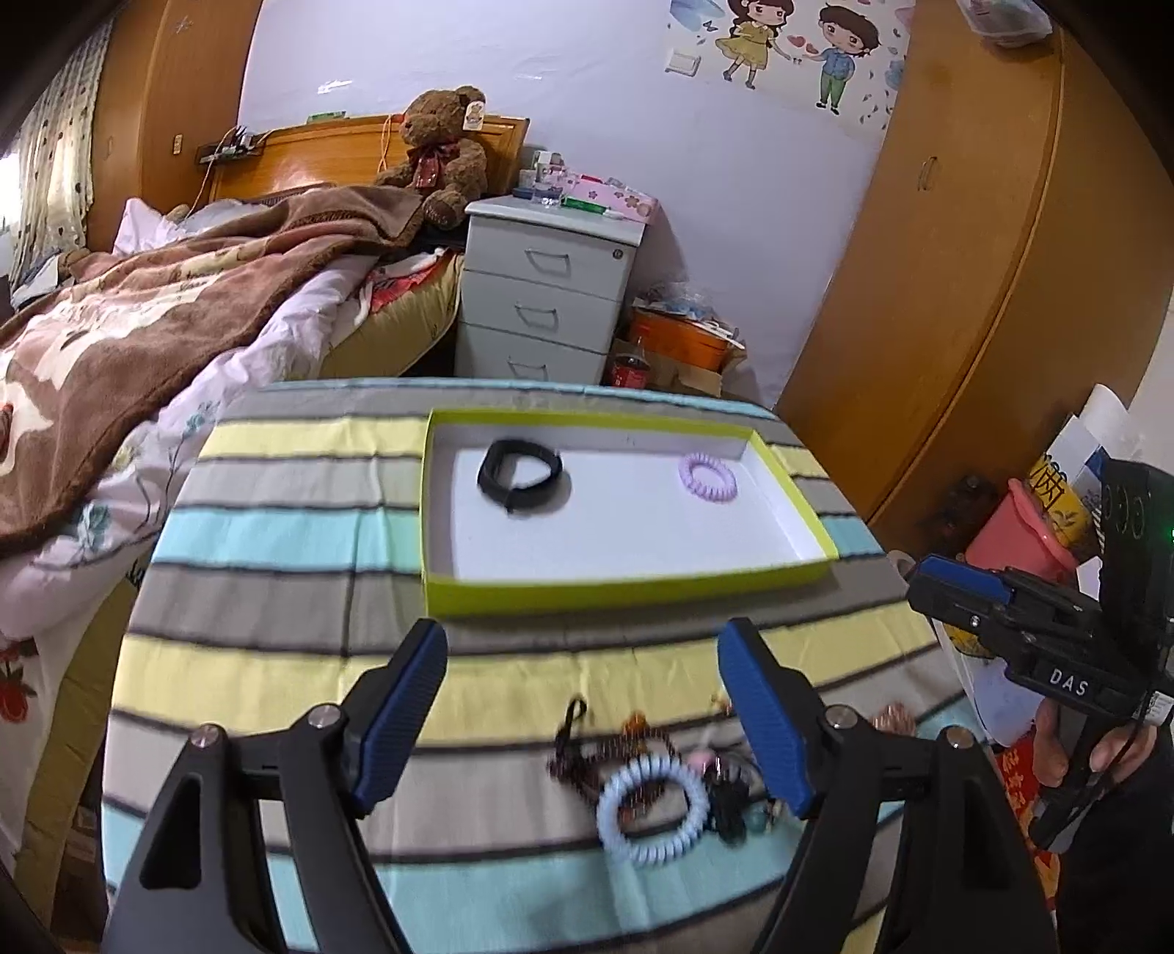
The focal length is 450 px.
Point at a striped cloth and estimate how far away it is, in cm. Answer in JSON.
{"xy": [283, 577], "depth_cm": 21.6}
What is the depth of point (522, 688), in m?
0.210
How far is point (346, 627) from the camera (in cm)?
20.8
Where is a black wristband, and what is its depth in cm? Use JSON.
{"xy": [515, 498], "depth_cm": 28.4}
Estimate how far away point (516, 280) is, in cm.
94.6
